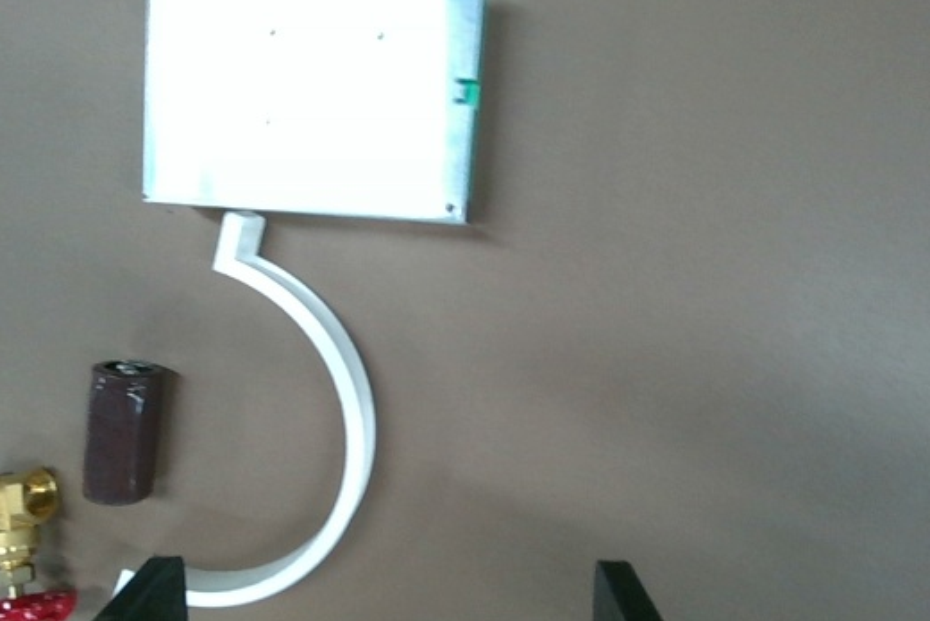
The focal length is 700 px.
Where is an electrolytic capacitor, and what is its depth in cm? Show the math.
Pixel: (129, 432)
Opposite edges: (118, 504), (134, 360)
Apparent span = sqrt((134 - 118)**2 + (504 - 360)**2) = 145 px
Physical span ~ 6.5 cm
Depth = focal length * physical span / apparent span = 700 * 6.5 / 145 = 31.4 cm
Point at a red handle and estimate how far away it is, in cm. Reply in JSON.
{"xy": [13, 616], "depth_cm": 30.9}
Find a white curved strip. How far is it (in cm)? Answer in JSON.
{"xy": [360, 419], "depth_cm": 29.4}
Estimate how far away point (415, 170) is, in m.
0.262
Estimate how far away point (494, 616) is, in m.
0.321
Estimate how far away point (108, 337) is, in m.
0.328
